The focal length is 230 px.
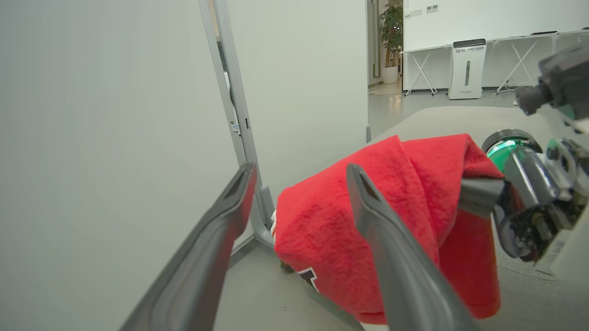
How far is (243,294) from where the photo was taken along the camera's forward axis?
2.274 ft

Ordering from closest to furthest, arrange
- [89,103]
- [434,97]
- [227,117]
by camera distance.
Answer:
[89,103] < [227,117] < [434,97]

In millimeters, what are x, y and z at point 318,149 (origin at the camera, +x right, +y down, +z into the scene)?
(111, -41, 1097)

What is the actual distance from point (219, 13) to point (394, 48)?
4.597 metres

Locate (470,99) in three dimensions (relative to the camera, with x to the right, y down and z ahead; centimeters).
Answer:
(236.1, -79.4, 297.1)

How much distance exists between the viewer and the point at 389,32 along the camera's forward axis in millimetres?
4242

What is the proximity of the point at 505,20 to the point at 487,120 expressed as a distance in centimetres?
310.3

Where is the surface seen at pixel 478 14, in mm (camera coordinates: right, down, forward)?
(2392, -1883, 2822)

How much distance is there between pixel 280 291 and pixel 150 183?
491 millimetres

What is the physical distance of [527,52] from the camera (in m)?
2.672

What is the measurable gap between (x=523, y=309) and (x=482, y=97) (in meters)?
3.604

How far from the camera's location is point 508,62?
283.7 cm

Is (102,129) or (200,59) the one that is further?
(200,59)

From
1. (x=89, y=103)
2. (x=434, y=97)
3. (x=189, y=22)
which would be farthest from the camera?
(x=434, y=97)

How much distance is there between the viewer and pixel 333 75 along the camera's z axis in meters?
1.116

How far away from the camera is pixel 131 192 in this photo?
0.530 m

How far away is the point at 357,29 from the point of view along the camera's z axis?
1227 mm

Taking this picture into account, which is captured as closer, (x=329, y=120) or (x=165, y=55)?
(x=165, y=55)

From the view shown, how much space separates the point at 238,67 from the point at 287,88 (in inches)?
9.06

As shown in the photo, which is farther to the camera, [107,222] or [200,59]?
[200,59]

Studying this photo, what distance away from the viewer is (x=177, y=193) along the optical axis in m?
0.616

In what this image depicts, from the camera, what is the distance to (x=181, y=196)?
625mm

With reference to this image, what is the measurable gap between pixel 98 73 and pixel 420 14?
4.094 m
